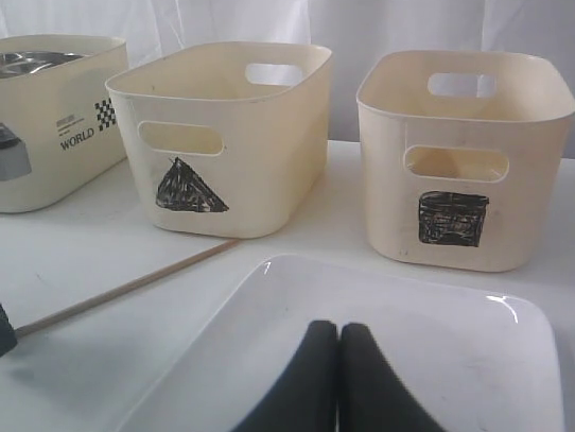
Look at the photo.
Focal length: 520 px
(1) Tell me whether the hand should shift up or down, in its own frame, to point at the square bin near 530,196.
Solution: down
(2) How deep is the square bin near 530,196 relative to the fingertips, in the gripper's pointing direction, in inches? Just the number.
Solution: 10.9
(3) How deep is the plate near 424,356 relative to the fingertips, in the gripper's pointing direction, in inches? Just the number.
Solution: 8.1
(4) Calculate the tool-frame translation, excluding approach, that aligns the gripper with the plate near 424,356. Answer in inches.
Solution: right by 2.5, then down by 5.7
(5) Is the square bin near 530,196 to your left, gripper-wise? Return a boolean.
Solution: false
